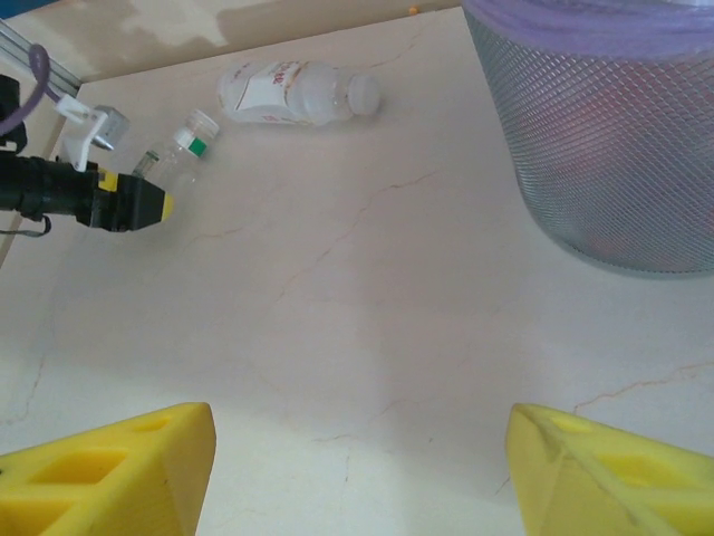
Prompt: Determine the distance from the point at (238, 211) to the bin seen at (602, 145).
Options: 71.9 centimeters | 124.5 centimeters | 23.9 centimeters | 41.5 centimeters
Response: 41.5 centimeters

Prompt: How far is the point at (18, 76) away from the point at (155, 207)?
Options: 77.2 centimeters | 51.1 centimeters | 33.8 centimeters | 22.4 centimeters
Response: 51.1 centimeters

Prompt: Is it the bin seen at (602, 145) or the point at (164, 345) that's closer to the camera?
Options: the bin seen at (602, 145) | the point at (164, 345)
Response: the bin seen at (602, 145)

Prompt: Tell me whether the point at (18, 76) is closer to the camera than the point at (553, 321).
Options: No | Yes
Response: No

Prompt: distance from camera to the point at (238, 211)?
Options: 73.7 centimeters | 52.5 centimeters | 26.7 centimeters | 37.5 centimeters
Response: 52.5 centimeters

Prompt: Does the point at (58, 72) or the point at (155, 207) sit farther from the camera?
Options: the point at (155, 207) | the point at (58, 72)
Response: the point at (58, 72)

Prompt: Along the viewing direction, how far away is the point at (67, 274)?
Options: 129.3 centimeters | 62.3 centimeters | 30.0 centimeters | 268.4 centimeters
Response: 62.3 centimeters

